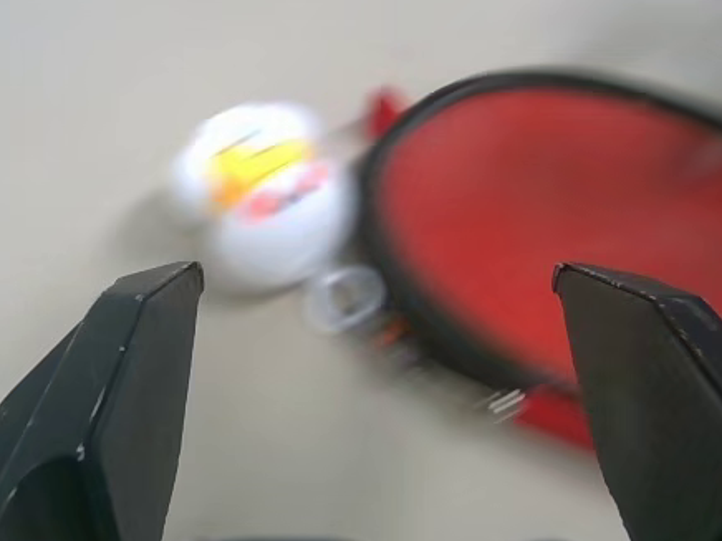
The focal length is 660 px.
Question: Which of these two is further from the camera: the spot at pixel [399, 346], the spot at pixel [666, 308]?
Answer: The spot at pixel [399, 346].

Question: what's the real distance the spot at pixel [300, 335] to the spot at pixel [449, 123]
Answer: 11.0 cm.

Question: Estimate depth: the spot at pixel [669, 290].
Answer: 8.4 cm.

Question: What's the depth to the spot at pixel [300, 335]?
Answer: 21.7 cm.

